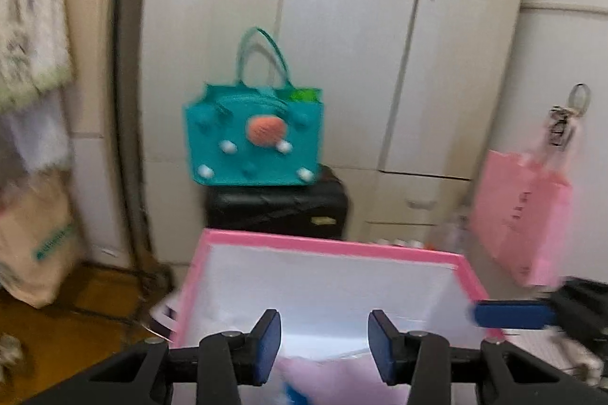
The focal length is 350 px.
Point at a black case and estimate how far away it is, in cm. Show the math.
Position in the image: (312, 211)
Edge pixels: (206, 192), (349, 204)
Apparent size = √((349 − 206)² + (204 − 192)²) = 144 px
True size ≈ 34.3 cm
Distance = focal length × true size / apparent size = 350 × 34.3 / 144 = 83.4 cm
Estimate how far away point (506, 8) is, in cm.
77.9
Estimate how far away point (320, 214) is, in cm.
83.1
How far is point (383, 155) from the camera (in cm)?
101.3
